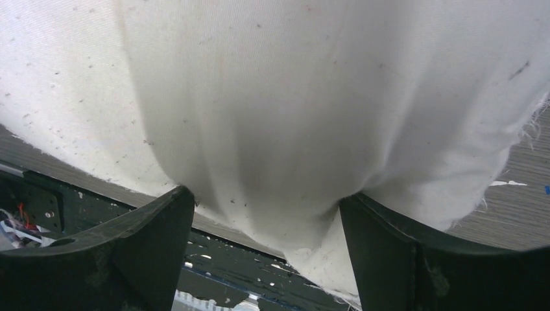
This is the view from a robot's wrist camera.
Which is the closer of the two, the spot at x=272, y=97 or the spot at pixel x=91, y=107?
The spot at x=272, y=97

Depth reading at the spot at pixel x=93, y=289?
66mm

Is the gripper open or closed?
Open, with the fingers apart.

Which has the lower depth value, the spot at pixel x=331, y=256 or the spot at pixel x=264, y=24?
The spot at pixel x=264, y=24

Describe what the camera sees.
A white cloth with a frayed edge and soft folds fills most of the view, lying over a grey surface. Two dark gripper fingers reach in from the bottom, with part of the cloth between them. Below the cloth there is a dark area with some wires at the lower left.

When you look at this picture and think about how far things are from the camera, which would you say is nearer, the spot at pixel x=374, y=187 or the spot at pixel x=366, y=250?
The spot at pixel x=366, y=250

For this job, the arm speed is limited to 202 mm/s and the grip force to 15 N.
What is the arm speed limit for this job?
The arm speed is limited to 202 mm/s.

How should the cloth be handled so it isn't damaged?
Pinch a fold gently and lift slowly, without tugging on the loose threads at its frayed edge.

